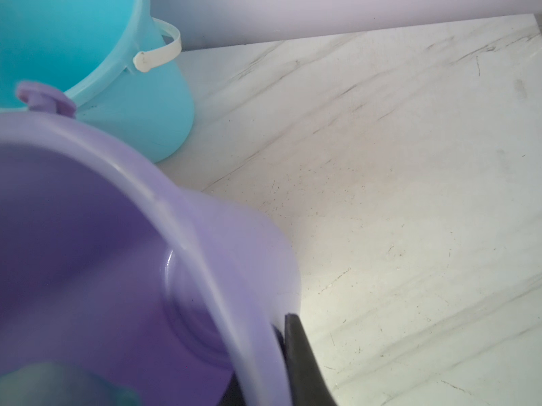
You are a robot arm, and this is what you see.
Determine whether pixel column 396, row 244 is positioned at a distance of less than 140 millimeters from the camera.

No.

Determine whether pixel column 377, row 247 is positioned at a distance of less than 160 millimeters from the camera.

No.

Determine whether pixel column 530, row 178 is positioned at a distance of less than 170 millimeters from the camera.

No.

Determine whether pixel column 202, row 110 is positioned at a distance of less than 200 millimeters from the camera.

No.

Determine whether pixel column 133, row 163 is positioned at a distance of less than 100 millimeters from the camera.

Yes.

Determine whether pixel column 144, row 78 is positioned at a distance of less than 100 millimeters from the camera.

No.

